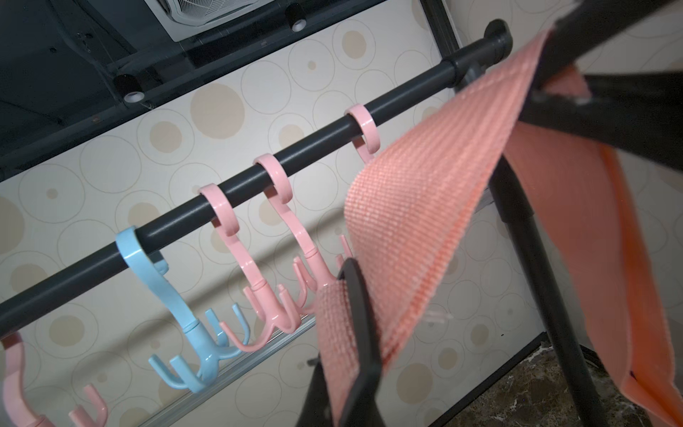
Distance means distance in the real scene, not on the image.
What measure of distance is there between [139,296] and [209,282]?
13.3 cm

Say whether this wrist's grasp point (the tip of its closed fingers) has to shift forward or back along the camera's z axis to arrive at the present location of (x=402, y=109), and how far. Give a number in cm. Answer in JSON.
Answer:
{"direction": "forward", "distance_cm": 9.3}

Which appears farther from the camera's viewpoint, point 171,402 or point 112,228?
point 171,402

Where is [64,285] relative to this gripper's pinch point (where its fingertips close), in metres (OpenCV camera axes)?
(-0.167, -0.010, 0.049)

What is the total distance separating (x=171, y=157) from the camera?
47.8 cm

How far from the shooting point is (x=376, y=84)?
55.8cm

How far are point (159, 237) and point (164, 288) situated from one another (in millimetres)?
31

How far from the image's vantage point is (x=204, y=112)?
48.4 cm

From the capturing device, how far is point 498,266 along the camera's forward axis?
0.667 meters

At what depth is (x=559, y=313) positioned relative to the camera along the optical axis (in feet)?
0.743

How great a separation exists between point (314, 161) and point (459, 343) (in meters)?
0.705

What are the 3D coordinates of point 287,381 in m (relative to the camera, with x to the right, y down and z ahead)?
(-0.122, 0.375, 0.567)

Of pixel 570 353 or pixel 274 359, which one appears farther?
pixel 274 359

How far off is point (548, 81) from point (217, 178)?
0.532 m

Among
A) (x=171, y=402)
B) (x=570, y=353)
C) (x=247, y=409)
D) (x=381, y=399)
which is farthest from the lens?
(x=381, y=399)

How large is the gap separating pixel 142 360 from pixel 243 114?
0.523 meters

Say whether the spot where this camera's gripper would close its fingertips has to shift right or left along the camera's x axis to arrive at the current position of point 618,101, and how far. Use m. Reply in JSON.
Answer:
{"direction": "right", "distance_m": 0.081}

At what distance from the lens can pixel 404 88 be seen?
18.5cm

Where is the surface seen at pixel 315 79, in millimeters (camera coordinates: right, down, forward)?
(-52, -275, 527)

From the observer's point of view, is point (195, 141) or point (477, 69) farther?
point (195, 141)

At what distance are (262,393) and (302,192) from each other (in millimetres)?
448

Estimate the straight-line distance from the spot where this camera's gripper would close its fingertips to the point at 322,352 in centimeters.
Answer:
2.0

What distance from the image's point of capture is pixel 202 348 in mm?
167

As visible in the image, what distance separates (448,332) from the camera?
25.66 inches

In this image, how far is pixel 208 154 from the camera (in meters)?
0.492

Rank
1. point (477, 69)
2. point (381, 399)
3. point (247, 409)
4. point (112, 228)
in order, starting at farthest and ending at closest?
point (381, 399), point (247, 409), point (112, 228), point (477, 69)

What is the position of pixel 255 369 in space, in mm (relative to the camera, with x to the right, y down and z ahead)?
(-190, 336, 548)
